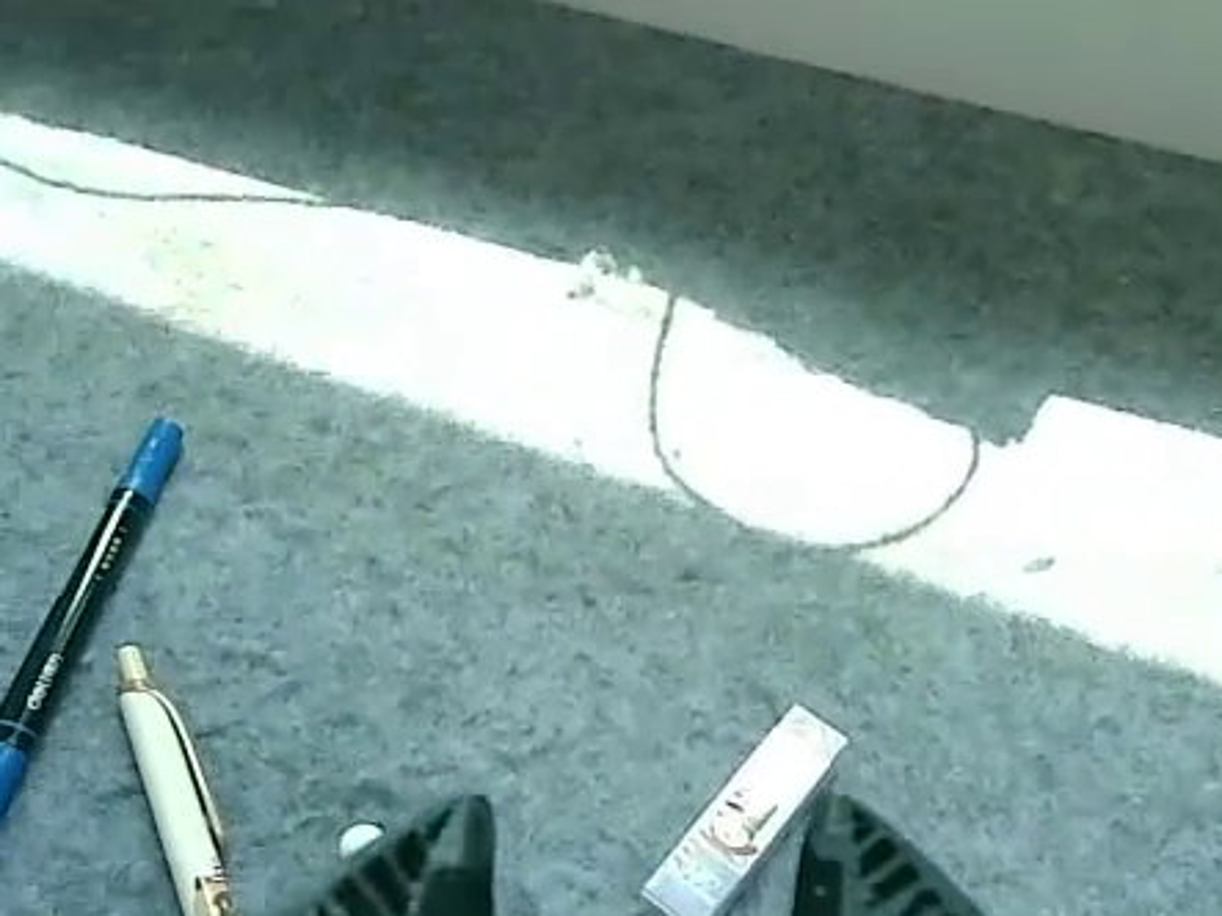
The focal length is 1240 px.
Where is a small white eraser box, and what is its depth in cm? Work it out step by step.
Pixel: (740, 823)
Opposite edges: (712, 800), (773, 848)
Apparent size = sqrt((773 - 712)^2 + (848 - 800)^2) = 78 px
Physical size: about 1.7 cm
Depth = focal length * physical size / apparent size = 1240 * 1.7 / 78 = 27.0 cm
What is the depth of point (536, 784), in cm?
29.9
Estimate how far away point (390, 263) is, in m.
0.386
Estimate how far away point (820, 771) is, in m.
0.286
